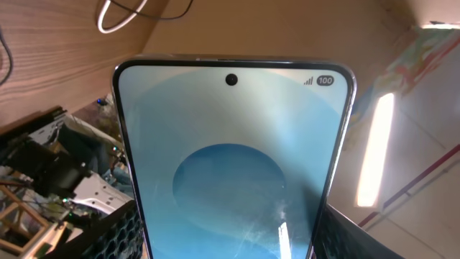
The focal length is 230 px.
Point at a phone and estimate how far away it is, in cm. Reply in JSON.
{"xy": [233, 123], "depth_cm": 7.6}
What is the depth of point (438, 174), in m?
2.56
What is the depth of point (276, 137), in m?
0.08
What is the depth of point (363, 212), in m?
2.81
